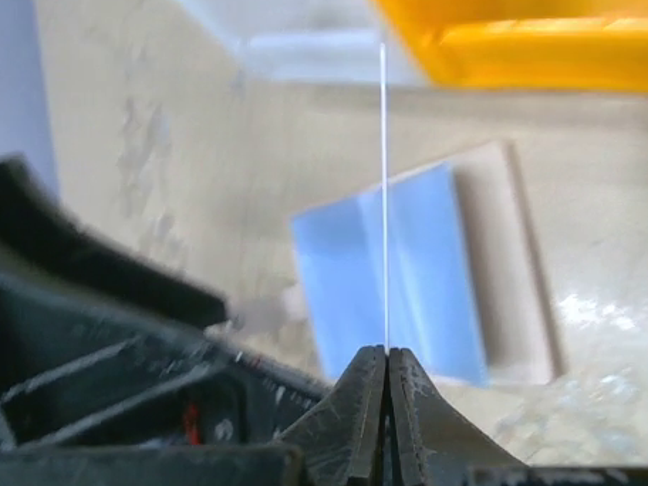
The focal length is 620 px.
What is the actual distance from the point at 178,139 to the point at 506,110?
274 mm

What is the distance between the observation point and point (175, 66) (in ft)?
1.46

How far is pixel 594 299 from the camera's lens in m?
0.23

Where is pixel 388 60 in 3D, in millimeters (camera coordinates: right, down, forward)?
(25, -69, 235)

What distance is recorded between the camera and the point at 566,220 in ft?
0.78

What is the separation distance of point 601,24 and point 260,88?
0.781ft

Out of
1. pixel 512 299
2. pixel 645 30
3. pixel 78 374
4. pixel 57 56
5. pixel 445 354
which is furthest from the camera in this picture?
pixel 57 56

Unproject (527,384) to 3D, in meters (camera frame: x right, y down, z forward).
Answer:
(0.090, 0.062, 0.262)

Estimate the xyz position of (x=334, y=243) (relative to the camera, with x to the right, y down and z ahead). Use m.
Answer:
(0.007, 0.001, 0.342)

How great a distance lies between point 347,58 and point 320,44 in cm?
1.4

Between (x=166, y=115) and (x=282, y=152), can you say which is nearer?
(x=282, y=152)

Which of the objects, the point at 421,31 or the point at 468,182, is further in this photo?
the point at 468,182

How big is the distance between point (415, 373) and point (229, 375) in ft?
1.15

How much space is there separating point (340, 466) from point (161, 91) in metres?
0.43

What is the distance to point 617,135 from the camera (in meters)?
0.22

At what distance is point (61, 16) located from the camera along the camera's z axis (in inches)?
22.79

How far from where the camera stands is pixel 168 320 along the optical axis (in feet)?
0.87

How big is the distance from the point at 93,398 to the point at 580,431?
7.65 inches

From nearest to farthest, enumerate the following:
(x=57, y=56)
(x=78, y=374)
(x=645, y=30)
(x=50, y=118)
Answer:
1. (x=645, y=30)
2. (x=78, y=374)
3. (x=57, y=56)
4. (x=50, y=118)

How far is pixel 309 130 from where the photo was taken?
34.7cm

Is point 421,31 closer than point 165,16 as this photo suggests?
Yes

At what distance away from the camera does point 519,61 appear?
0.20m

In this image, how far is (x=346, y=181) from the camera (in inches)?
13.03
